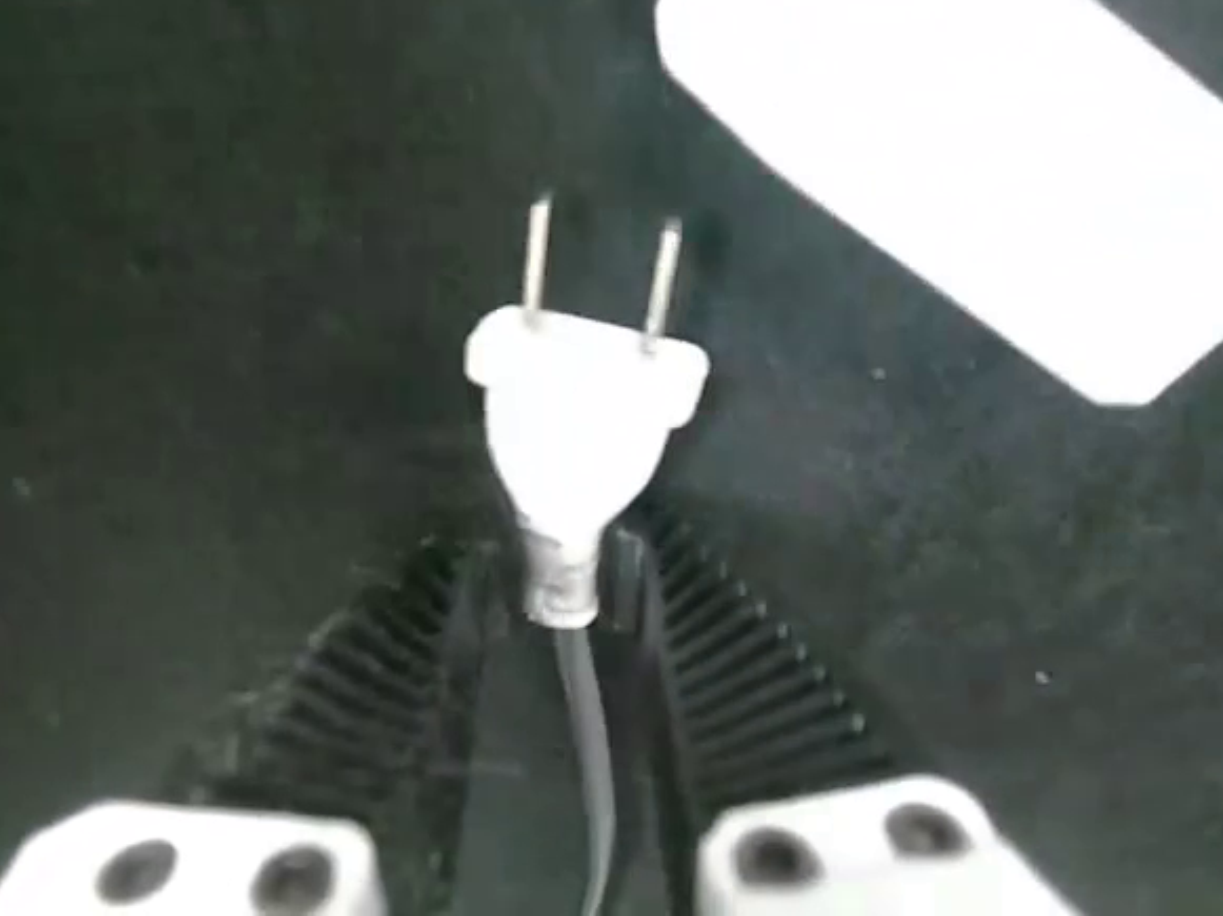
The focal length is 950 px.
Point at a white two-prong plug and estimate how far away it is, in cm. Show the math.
Position in the image: (586, 394)
Edges: (465, 354), (662, 450)
Size in the image = sqrt((662 - 465)^2 + (450 - 354)^2) = 219 px
Real size ≈ 2.4 cm
Depth = focal length * real size / size in the image = 950 * 2.4 / 219 = 10.4 cm
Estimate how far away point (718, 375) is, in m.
0.107
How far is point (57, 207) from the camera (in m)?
0.102
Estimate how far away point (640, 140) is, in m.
0.096
